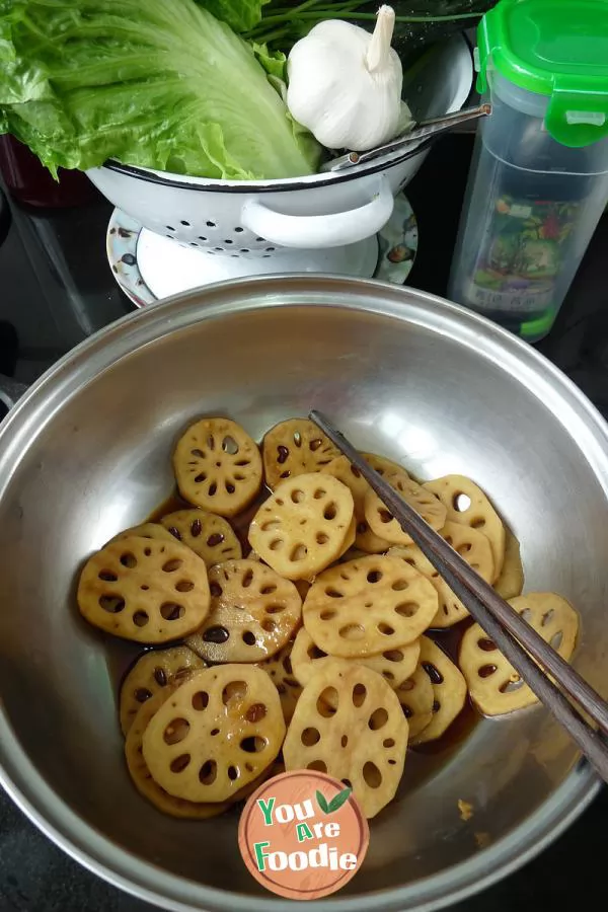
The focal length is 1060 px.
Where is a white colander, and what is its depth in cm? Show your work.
Location: (288, 206)
Edges: (145, 245), (467, 96)
Span in pixels = √((467 - 145)² + (245 - 96)²) = 355 px
Actual span ≈ 18.7 cm
Depth = focal length × actual span / span in pixels = 1060 × 18.7 / 355 = 55.8 cm
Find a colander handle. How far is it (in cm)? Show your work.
Location: (322, 223)
Edges: (245, 227), (389, 215)
Span in pixels = √((389 - 245)² + (227 - 215)²) = 144 px
Actual span ≈ 7.4 cm
Depth = focal length × actual span / span in pixels = 1060 × 7.4 / 144 = 54.5 cm
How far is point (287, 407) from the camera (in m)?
0.65
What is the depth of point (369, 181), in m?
0.55
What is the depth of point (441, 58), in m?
0.62
